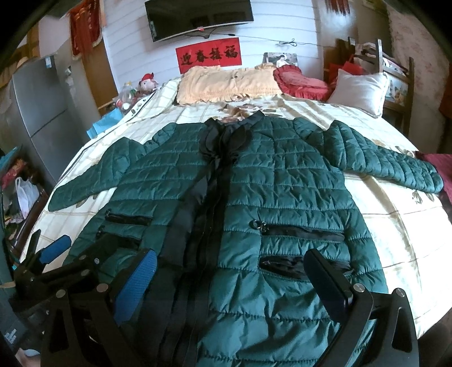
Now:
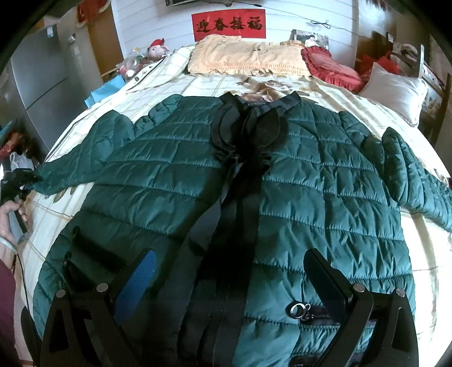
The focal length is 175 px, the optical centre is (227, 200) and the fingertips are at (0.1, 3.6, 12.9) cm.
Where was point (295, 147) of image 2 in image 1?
[256, 147]
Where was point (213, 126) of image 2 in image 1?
[201, 142]
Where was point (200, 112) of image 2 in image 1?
[191, 134]
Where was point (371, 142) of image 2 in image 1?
[314, 133]
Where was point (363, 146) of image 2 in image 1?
[308, 137]
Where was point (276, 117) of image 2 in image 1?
[243, 131]
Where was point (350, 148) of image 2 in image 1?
[297, 141]
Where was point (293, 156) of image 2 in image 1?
[254, 153]
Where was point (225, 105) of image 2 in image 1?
[208, 127]
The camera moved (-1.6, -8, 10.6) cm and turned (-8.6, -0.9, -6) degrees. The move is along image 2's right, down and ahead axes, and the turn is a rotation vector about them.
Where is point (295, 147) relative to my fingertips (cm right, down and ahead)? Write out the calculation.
Match in image 1: (256, 147)
Lens distortion: too large to triangulate
Estimated depth ≈ 22.3 cm
Right of the camera ≈ 9.5 cm
Down from the camera ≈ -7.5 cm
Offset = (right, down, depth) - fingertips = (9.5, -7.5, 22.3) - (0.1, 3.6, 12.9) = (9.4, -11.1, 9.4) cm
Is that point where the fingertips would close? no
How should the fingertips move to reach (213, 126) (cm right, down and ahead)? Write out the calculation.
Match in image 1: (201, 142)
Lens distortion: small
Corrected for the turn = (201, 142) rotated by (8.6, 0.9, 6) degrees = (210, 109)
Shift in y = 109 - 126 = -17 px
Pixels from centre = 109 - 200 = -91 px
Depth = (focal length × move down - pixels from centre × move ahead) / shift = (175 × (-8) - (-91) × 10.6) / (-17) = (-1400 - (-964.6)) / (-17) = -435.4 / (-17) = 25.6 cm
Right of the camera ≈ -2.3 cm
Down from the camera ≈ -11.7 cm
Offset = (right, down, depth) - fingertips = (-2.3, -11.7, 25.6) - (0.1, 3.6, 12.9) = (-2.4, -15.3, 12.7) cm
Is that point where the fingertips would close? no
